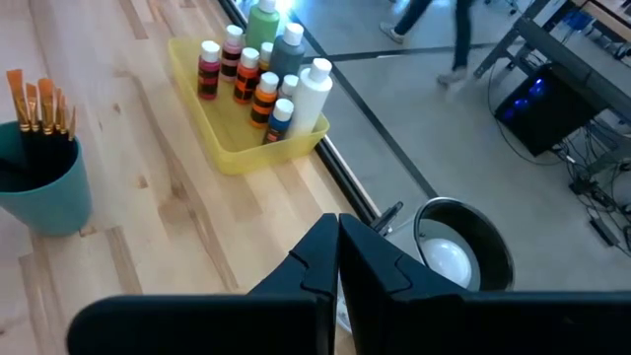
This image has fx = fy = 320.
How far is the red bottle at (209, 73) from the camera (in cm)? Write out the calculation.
Real size: about 9.8 cm
Endpoints: (209, 40), (209, 99)
Size in pixels = 99 - 40 = 59 px
Distance = focal length * real size / size in pixels = 320 * 9.8 / 59 = 53.2 cm
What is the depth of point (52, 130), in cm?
31.0
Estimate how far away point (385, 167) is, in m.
1.820
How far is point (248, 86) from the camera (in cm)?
54.8
